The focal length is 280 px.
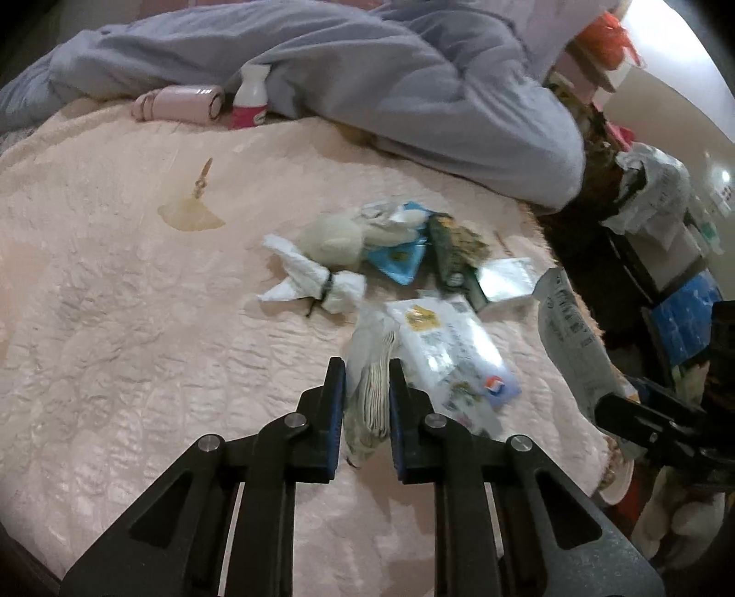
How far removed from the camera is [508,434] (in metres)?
0.192

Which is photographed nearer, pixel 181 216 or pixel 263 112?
pixel 181 216

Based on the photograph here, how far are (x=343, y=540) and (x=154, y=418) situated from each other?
0.136m

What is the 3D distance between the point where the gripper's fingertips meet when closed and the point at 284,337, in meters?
0.088

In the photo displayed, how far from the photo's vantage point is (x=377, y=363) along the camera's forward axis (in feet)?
0.343

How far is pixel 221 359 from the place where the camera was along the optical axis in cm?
17.0

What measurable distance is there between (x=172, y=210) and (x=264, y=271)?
0.400 ft

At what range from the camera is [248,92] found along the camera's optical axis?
0.934ft

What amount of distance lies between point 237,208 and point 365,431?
24.4 centimetres

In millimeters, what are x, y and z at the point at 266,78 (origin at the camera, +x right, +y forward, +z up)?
(-135, 287, 309)

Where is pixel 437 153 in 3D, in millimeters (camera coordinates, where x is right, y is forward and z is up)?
(100, 340, 200)

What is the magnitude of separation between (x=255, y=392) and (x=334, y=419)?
0.350 feet

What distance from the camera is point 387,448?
6.61 inches

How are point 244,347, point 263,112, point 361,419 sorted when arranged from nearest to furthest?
point 361,419 → point 244,347 → point 263,112

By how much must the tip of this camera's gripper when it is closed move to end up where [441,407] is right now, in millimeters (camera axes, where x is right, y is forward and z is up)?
(47, 28, -30)

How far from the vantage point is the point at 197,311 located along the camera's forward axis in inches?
7.18

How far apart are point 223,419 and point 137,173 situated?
286 mm

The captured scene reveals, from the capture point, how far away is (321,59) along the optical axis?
26.6 cm

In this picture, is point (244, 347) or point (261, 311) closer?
point (244, 347)

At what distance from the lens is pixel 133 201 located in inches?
8.05

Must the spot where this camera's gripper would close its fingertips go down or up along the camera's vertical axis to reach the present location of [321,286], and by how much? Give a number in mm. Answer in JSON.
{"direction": "up", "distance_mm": 45}

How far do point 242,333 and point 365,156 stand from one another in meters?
0.303

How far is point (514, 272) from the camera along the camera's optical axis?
27.8cm

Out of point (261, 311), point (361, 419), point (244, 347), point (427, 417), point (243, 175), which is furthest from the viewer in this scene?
point (243, 175)

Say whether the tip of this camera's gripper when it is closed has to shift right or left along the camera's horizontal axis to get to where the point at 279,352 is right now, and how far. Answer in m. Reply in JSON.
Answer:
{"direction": "left", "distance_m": 0.058}

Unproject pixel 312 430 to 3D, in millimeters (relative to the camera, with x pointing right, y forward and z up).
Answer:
(-15, 75, -38)

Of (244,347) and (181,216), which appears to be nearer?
(244,347)
